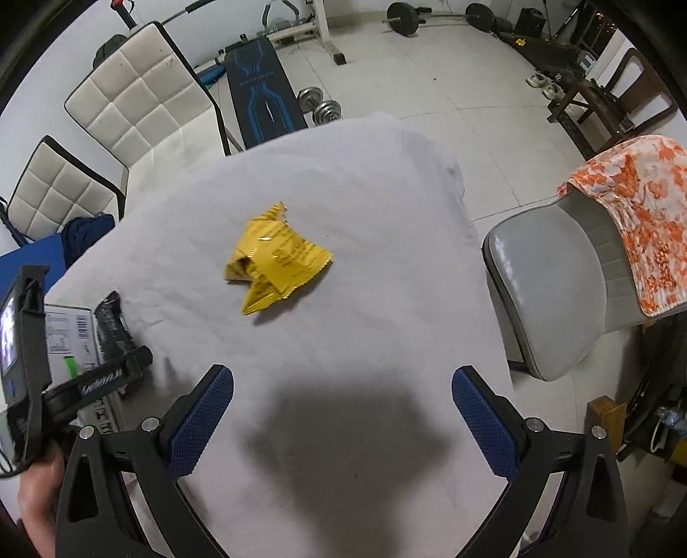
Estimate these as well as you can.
the spot at (185, 278) compared to the spot at (505, 119), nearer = spot at (185, 278)
the spot at (505, 119) → the spot at (332, 427) length (cm) = 155.6
the spot at (535, 247) camera range (cm) = 47.7
the spot at (332, 427) distance to camera (cm) = 20.3
distance from camera to the spot at (315, 84) (cm) = 109.5
